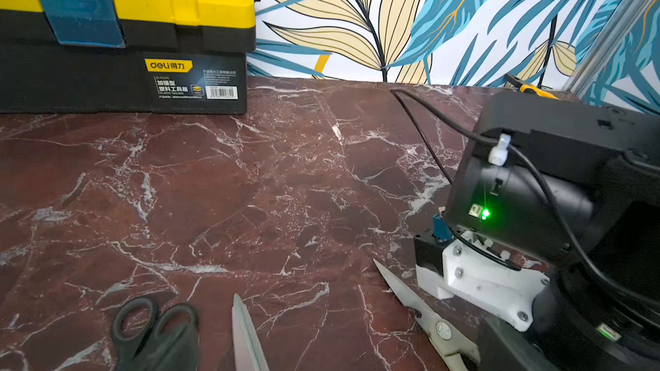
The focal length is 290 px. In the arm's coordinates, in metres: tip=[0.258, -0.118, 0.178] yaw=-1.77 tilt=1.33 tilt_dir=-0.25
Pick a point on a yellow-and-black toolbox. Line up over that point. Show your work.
Yellow-and-black toolbox: at (85, 18)
Where the gripper would land: below the picture
Gap right in the picture ≈ -0.265 m
Gap up in the picture ≈ 0.297 m
Picture right, in the arm's axes = (cos(yaw), sin(yaw)) = (cos(-1.77), sin(-1.77)) = (-0.198, -0.980)
Picture up, in the arm's axes = (-sin(yaw), cos(yaw)) = (0.980, -0.198)
Move = gap right × picture right + gap up × picture up = -0.265 × (-0.198, -0.980) + 0.297 × (0.980, -0.198) = (0.344, 0.201) m
Goal = tip + move = (0.258, -0.118) + (0.344, 0.201) = (0.602, 0.083) m
Length of the move = √(0.344² + 0.201²) = 0.398 m
Lined up already (within 0.02 m)? 0.398 ≥ 0.02, so no
